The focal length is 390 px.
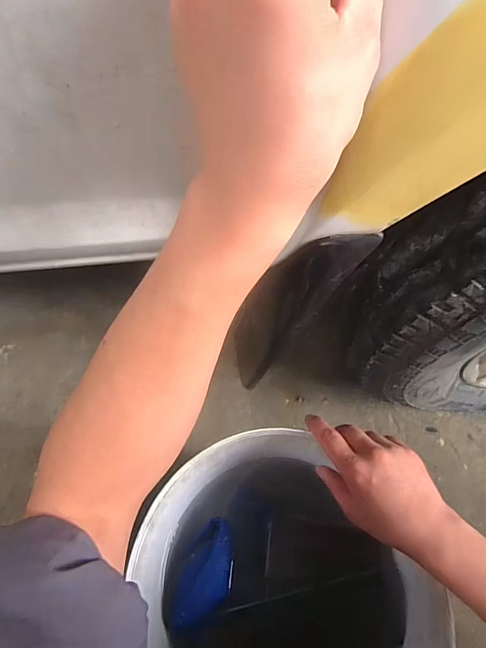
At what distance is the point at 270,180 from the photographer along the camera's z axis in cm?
15.8

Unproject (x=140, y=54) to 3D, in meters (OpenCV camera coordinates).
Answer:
(-0.054, -0.142, 0.204)

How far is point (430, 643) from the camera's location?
379 mm

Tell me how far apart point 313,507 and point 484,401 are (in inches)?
15.52

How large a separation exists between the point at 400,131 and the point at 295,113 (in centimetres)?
8.0

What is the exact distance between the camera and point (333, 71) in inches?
5.48

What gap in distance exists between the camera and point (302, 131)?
0.480ft

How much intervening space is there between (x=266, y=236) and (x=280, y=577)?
1.728ft

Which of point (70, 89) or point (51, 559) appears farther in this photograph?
point (70, 89)

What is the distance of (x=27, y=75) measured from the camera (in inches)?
8.26

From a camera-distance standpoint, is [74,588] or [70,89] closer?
[74,588]

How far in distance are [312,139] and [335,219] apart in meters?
0.112

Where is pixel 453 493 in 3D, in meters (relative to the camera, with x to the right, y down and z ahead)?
(0.402, 0.324, 0.742)

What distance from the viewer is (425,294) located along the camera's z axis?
1.252 feet

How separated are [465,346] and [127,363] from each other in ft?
1.175

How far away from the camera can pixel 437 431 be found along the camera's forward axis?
79.3 centimetres

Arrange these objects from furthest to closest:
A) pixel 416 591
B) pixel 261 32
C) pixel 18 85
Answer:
pixel 416 591 → pixel 18 85 → pixel 261 32

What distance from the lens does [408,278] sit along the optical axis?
1.304 ft

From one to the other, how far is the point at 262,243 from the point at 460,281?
0.253 metres

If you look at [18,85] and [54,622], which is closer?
[54,622]

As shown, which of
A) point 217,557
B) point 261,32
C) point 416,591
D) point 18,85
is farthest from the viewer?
point 217,557

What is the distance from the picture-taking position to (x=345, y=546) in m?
0.555

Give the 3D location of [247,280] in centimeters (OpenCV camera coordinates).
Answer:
(0.2, -2.2, 19.4)
